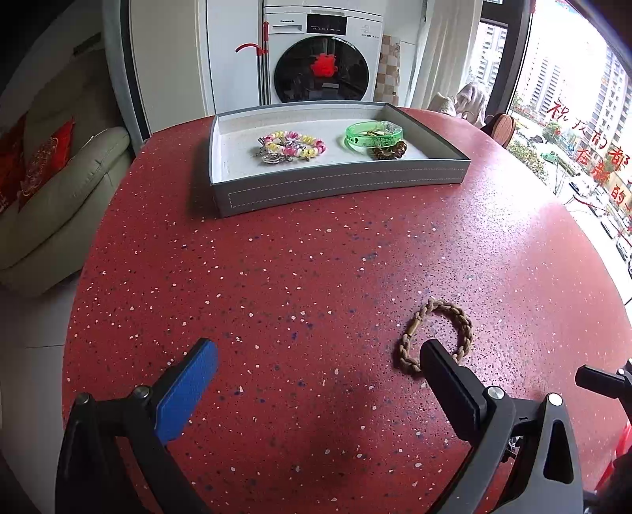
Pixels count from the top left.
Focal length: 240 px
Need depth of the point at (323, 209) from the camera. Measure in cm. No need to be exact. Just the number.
21
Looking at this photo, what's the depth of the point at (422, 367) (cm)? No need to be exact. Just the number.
11
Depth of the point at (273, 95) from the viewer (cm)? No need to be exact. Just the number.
98
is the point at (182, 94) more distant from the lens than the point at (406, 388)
yep
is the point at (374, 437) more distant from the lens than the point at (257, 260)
nope
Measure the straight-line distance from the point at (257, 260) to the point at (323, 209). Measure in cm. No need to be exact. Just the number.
8
